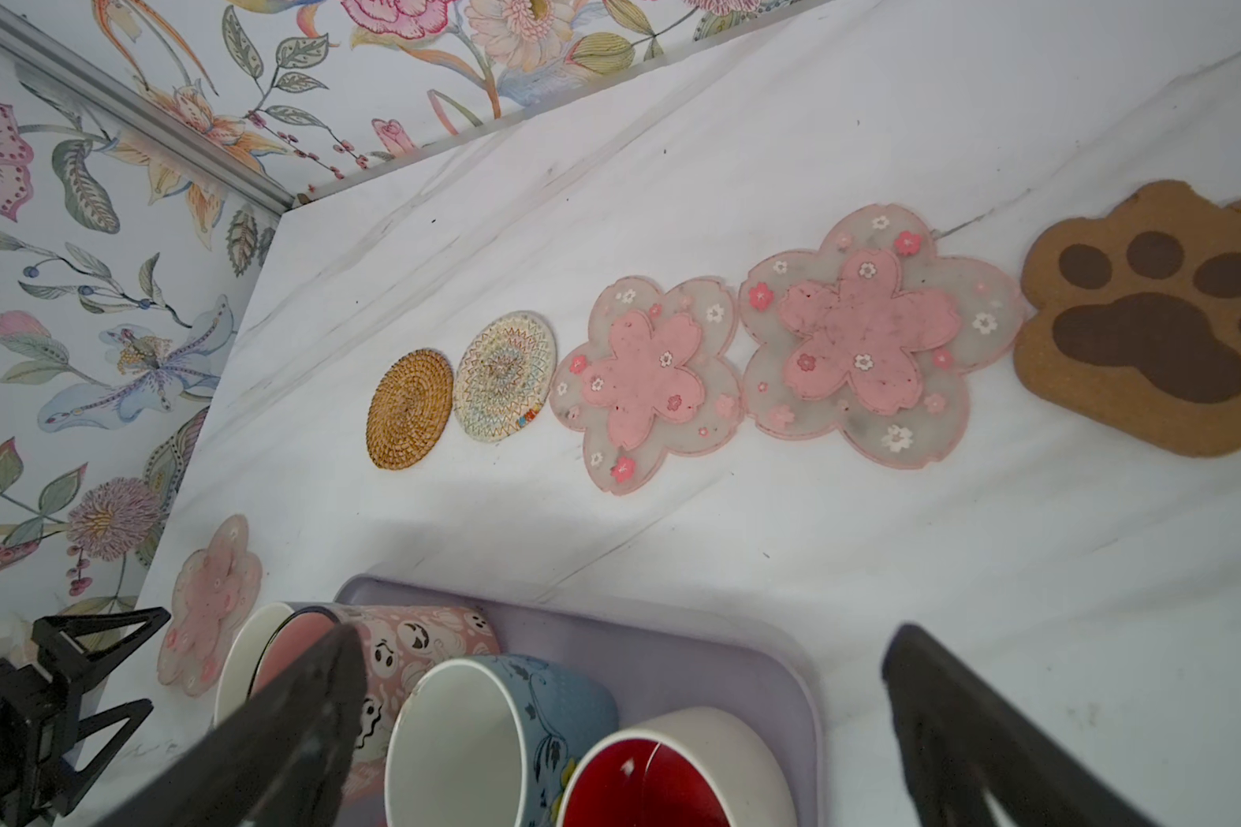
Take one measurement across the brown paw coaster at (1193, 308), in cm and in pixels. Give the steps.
Physical size ~ 11.5 cm
Opposite edges: (1173, 451), (1216, 205)
Apparent size = sqrt((1216 - 1173)**2 + (451 - 205)**2) = 250 px
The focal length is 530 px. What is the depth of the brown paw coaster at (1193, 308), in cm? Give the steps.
Depth = focal length * physical size / apparent size = 530 * 11.5 / 250 = 24.4 cm
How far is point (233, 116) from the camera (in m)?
0.69
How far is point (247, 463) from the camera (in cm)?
59.0
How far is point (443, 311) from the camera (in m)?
0.52
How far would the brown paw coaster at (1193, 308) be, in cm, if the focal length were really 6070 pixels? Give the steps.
Depth = focal length * physical size / apparent size = 6070 * 11.5 / 250 = 279.2 cm
